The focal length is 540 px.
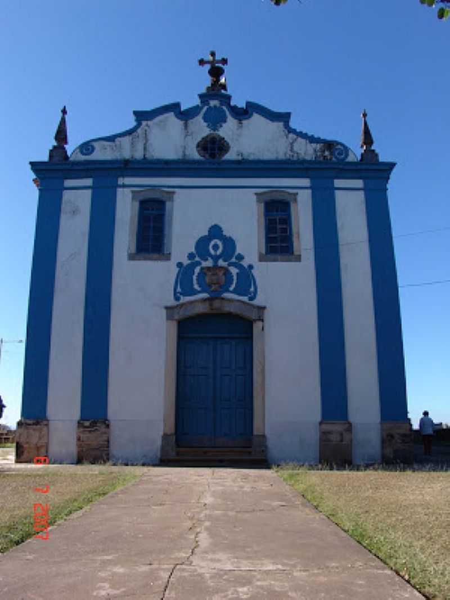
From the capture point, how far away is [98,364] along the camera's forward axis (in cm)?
1112

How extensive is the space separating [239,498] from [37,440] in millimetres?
6419

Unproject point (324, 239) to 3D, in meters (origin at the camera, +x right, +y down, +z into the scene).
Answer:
(2.18, -1.32, 11.81)

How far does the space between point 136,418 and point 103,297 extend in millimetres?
2624

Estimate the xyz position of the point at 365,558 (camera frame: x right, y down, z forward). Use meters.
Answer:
(0.86, 1.57, 3.29)

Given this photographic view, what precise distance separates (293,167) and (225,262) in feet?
8.96

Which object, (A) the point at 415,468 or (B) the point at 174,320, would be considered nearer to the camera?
(A) the point at 415,468

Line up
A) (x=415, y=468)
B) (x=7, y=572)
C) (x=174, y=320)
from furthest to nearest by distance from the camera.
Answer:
(x=174, y=320), (x=415, y=468), (x=7, y=572)

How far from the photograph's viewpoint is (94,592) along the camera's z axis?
2.65 metres

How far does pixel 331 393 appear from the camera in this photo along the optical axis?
35.9ft

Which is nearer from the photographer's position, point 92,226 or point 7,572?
point 7,572

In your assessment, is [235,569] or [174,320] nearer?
[235,569]

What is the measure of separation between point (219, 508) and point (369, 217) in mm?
8487

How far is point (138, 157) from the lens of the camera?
1243 centimetres

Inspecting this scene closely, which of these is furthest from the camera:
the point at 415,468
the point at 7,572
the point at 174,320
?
the point at 174,320

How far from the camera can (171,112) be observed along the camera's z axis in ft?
41.5

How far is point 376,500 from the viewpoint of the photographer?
220 inches

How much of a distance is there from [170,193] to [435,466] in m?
7.75

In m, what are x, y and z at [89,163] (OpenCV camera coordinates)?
(-3.06, -3.08, 12.18)

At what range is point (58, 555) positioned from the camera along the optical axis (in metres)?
3.31

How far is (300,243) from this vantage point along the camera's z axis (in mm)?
11805

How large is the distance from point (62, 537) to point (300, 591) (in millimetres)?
1872

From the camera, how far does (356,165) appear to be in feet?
39.9
